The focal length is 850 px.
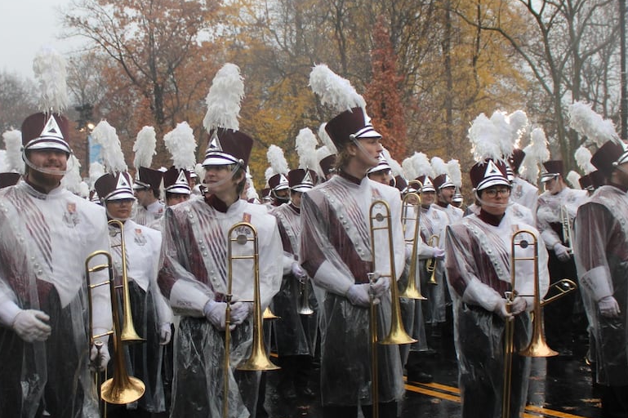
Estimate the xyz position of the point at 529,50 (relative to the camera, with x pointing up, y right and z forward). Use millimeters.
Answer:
(5786, 7821, 31910)

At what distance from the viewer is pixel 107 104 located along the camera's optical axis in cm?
3273

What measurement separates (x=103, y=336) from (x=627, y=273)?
4335 millimetres

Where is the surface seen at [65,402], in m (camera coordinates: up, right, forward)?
(-1.07, -1.36, 4.59)

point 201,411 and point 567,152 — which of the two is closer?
point 201,411

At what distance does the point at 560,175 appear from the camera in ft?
43.4

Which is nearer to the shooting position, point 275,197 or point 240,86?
point 240,86

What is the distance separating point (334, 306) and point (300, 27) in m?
25.0

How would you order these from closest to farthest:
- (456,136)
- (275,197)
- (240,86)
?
(240,86) → (275,197) → (456,136)

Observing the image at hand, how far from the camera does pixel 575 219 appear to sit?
729 cm

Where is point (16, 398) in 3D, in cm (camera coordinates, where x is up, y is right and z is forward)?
(-102, -160, 448)

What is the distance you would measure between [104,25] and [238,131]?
1035 inches

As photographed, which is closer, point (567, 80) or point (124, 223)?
point (124, 223)

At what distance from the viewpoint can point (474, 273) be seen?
6.35 metres

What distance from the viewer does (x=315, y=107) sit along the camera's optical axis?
2803 centimetres

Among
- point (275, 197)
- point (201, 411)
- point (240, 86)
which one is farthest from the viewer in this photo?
point (275, 197)

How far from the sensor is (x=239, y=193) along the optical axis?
542 centimetres

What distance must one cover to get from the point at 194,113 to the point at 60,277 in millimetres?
27052

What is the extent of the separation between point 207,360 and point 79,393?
81 centimetres

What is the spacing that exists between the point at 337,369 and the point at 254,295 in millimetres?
847

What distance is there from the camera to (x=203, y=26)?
30895mm

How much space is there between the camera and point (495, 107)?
99.0 ft

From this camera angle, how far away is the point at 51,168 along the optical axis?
4.70 m
